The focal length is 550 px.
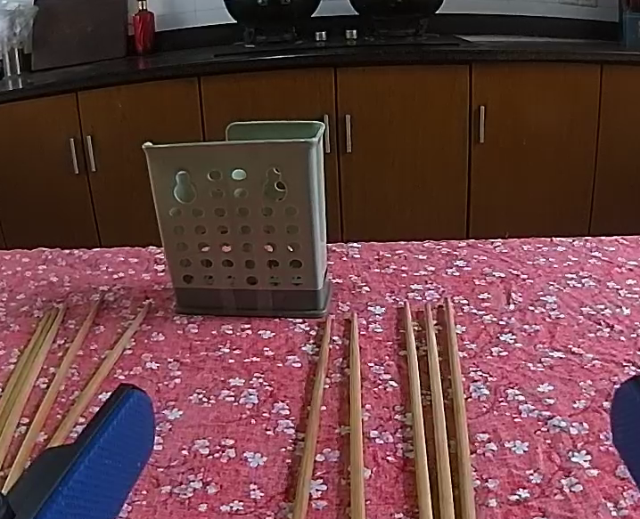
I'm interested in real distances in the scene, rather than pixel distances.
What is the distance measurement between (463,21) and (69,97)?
143.9 centimetres

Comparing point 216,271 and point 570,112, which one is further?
point 570,112

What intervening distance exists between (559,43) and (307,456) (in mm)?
1824

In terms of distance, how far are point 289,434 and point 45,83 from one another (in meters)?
1.579

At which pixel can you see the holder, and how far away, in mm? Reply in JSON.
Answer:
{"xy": [243, 224], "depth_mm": 416}

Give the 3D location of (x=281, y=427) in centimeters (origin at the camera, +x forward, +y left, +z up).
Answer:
(32.3, 2.5, -10.2)

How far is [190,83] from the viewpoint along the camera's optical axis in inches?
57.88

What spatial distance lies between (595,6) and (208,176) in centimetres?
211.7

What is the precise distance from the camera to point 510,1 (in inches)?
73.86

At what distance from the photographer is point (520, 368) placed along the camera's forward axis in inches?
14.08

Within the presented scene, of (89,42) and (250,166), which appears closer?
(250,166)

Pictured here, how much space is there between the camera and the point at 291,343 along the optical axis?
1.348ft

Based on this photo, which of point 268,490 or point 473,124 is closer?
point 268,490

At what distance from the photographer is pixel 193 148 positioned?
1.281 ft

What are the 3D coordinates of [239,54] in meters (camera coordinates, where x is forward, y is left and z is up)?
(1.541, 0.249, 0.600)

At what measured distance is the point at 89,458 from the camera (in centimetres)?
9.0

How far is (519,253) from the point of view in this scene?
20.75 inches

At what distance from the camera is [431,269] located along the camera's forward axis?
20.06 inches
